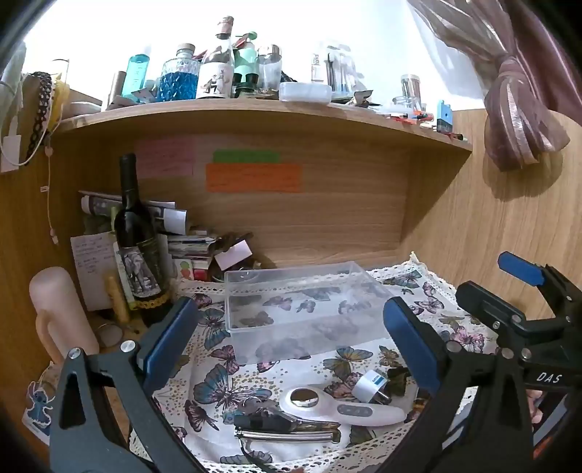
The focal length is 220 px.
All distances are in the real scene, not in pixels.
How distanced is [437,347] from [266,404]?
9.17 inches

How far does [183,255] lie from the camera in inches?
14.39

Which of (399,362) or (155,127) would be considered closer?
(399,362)

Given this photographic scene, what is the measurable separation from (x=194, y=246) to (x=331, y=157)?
353mm

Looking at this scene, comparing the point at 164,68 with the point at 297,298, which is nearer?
the point at 164,68

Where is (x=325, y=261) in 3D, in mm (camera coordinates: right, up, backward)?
(87, -70, -572)

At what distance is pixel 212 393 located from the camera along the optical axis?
8.46 inches

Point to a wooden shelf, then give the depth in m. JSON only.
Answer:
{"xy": [255, 112], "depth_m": 0.250}

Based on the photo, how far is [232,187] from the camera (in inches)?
18.27

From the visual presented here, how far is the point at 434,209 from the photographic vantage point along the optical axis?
0.466 meters

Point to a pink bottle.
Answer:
[59,313]

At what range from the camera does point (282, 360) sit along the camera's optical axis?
0.928 feet

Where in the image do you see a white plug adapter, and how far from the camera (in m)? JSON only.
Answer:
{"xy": [369, 385], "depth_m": 0.205}

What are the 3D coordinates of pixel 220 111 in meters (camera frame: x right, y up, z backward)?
(-0.087, 0.151, -0.234)

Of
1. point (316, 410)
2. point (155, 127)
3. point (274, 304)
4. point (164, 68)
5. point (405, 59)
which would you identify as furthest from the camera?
point (405, 59)

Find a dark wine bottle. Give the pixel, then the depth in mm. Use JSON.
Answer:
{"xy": [136, 240], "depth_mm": 269}

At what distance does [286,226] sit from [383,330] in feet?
1.025

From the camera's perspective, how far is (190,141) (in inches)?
16.11

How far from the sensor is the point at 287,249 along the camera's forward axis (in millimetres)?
538

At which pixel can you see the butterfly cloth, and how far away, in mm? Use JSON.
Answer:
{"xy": [218, 385], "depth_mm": 227}

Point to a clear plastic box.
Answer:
(298, 301)

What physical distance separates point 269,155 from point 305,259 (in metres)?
0.263

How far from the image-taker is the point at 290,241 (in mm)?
534
